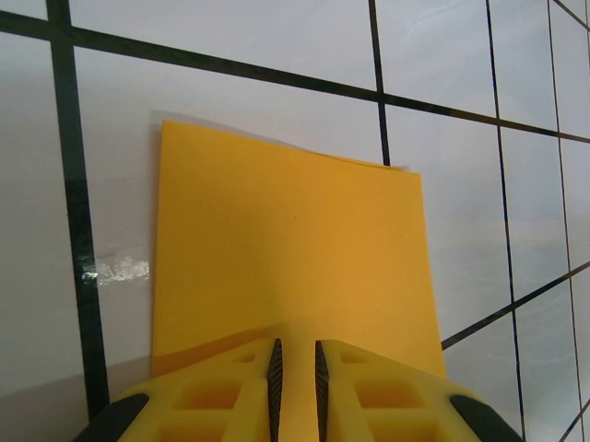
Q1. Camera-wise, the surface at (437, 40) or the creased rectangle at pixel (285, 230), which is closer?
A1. creased rectangle at pixel (285, 230)

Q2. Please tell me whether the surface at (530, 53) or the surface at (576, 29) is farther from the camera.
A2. surface at (576, 29)

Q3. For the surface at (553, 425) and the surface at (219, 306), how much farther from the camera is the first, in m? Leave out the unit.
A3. 0.135

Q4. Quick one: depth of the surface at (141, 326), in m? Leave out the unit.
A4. 0.079

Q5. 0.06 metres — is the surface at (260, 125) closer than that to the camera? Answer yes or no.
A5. No.

